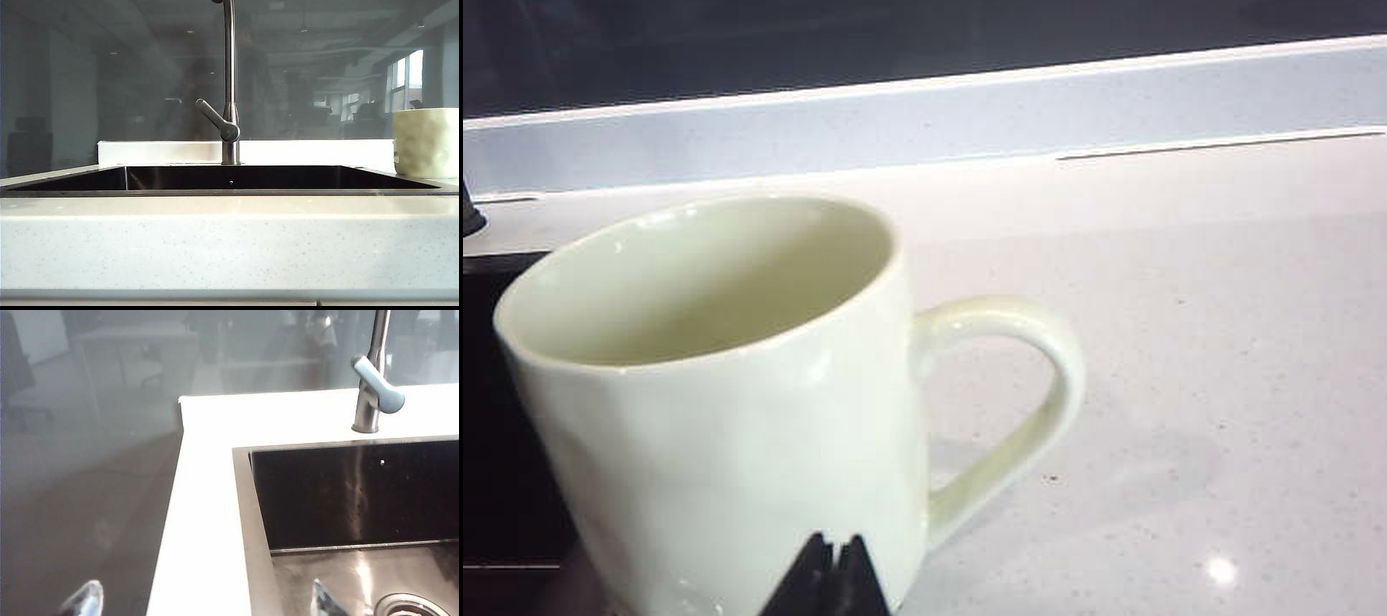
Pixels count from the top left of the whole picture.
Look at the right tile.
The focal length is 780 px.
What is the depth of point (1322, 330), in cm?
28.8
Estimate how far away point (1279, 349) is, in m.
0.281
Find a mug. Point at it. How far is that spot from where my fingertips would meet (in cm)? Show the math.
Where the fingertips would meet: at (839, 568), depth ≈ 9.6 cm
Mug: at (723, 406), depth ≈ 14.1 cm
Forward = object depth − fingertip depth = 14.1 − 9.6 = 4.5 cm
Right of the fingertips ≈ -2.5 cm
Down from the fingertips ≈ -1.1 cm
Total distance = √(forward² + right² + down²) = √(4.5² + (-2.5)² + (-1.1)²) = 5.3 cm
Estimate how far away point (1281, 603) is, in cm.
18.6
